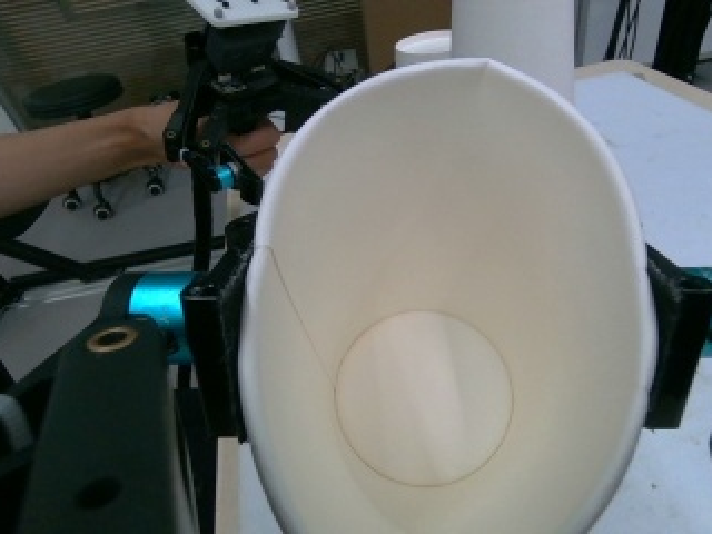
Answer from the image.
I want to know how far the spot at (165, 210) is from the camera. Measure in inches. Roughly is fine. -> About 79 inches
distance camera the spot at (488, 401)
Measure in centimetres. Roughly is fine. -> About 12 centimetres
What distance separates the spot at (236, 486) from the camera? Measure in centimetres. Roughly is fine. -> About 26 centimetres
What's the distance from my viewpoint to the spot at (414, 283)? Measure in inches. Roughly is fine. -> About 5 inches
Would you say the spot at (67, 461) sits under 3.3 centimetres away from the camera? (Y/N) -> N
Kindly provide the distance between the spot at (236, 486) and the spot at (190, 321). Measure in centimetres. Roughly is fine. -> About 22 centimetres
